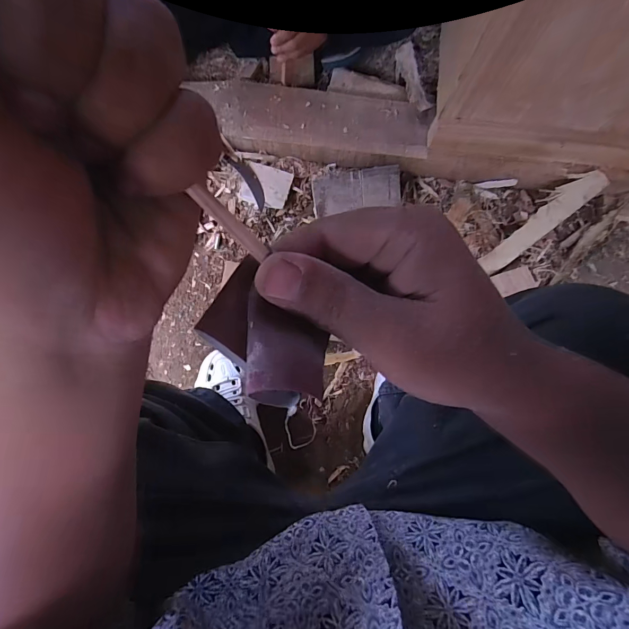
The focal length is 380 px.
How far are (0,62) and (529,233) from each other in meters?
0.825

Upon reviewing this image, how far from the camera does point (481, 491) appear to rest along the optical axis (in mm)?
309

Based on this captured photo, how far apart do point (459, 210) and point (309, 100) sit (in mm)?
371

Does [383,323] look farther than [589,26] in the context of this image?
No

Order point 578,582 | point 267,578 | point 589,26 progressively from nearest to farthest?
point 578,582 < point 267,578 < point 589,26

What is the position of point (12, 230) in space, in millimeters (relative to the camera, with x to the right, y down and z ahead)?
(-83, -23, 104)

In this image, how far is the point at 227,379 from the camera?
2.187ft

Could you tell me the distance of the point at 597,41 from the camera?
49.7 centimetres

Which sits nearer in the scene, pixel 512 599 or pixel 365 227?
pixel 365 227

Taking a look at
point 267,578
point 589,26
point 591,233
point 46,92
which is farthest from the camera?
point 591,233

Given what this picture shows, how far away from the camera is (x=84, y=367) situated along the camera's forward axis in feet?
0.436

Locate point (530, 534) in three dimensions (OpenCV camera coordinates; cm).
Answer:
(14.3, 14.6, 25.2)

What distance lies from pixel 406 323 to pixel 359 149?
68.6 centimetres

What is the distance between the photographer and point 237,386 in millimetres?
665

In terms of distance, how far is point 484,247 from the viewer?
0.753m

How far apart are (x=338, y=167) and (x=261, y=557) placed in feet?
2.289

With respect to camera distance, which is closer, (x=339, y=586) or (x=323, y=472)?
(x=339, y=586)

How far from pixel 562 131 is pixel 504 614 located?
74.3cm

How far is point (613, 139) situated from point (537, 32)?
30.8 cm

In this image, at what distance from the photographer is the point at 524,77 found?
0.565 meters

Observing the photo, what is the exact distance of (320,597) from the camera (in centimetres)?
25.4

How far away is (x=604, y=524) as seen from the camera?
0.778 ft

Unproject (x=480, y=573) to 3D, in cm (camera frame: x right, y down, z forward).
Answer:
(10.4, 16.2, 23.8)
